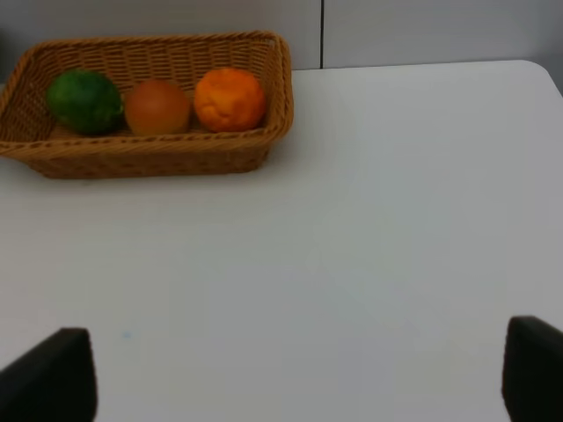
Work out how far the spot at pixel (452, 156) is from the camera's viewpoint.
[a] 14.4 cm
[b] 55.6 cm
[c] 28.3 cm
b
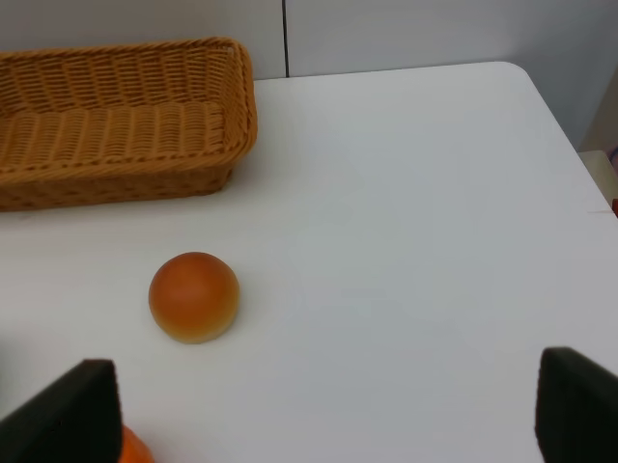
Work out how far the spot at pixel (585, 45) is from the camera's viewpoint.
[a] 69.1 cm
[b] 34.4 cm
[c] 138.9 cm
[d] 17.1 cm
a
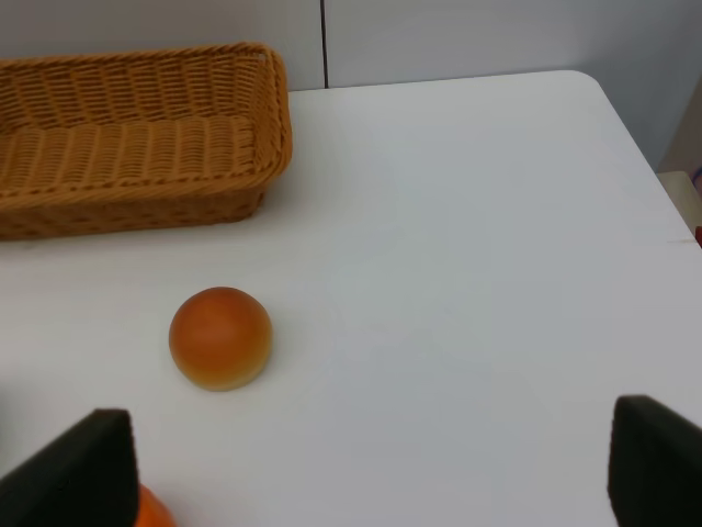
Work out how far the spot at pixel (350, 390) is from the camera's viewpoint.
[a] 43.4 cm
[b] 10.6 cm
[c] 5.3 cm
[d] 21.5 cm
a
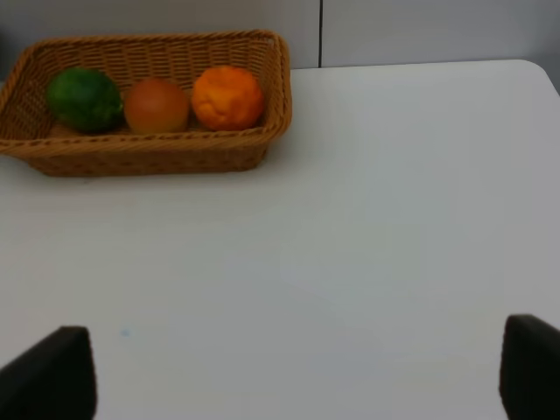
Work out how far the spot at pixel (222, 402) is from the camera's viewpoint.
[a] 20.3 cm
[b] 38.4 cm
b
